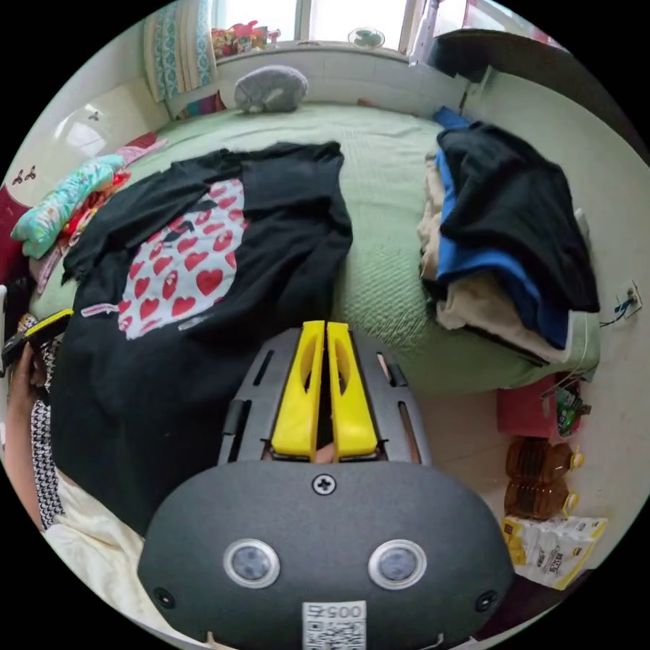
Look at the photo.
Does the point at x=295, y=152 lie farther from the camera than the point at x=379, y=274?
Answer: yes
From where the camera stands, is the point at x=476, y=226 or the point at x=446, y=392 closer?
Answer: The point at x=476, y=226.
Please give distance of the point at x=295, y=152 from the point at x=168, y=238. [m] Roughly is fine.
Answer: Close to 0.32 m.
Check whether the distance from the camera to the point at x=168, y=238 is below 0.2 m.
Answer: no
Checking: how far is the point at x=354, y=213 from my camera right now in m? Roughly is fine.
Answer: It's about 0.28 m away.
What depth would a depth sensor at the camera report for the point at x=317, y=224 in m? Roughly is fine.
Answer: The point at x=317, y=224 sits about 0.27 m away.
